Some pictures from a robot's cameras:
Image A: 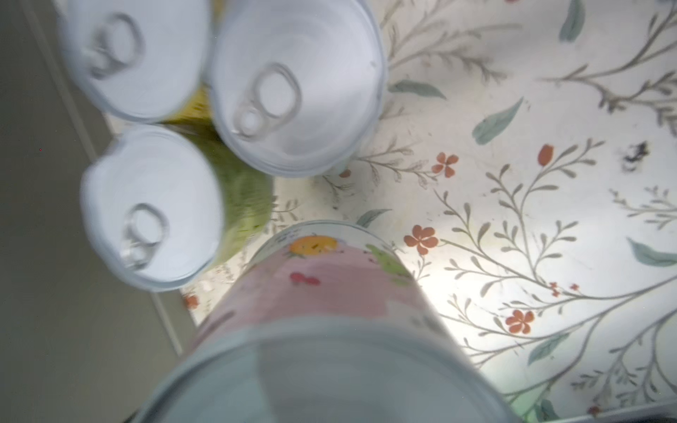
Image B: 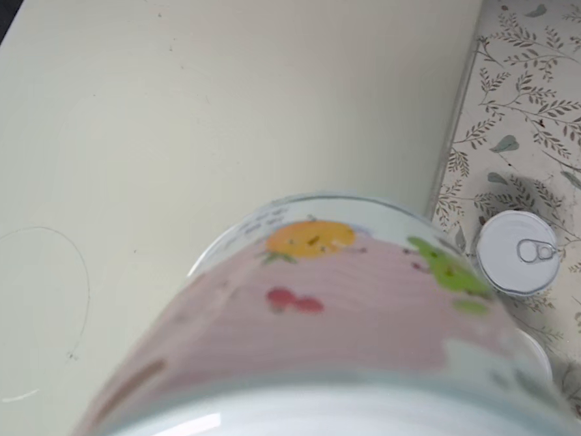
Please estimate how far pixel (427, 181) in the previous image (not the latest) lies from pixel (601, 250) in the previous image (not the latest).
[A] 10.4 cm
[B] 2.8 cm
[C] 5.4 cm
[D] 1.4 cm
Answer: A
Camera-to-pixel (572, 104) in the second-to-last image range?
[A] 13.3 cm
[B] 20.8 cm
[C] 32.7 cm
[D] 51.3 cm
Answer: A
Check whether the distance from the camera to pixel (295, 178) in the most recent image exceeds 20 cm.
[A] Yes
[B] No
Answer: B
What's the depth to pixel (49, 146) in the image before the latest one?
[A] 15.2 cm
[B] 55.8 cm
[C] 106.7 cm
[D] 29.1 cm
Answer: A
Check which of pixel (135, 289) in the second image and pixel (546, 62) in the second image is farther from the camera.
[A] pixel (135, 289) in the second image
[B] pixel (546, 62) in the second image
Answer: B
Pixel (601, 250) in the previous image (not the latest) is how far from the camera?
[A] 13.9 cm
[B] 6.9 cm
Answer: A
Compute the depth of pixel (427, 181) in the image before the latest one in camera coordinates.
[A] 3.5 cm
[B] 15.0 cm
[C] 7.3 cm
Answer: B
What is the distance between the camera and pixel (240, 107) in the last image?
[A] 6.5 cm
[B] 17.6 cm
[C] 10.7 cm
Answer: B
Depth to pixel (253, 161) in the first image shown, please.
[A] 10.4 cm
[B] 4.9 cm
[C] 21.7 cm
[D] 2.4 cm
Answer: A
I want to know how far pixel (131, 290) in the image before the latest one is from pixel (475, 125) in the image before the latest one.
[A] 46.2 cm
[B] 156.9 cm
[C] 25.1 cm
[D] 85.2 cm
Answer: C
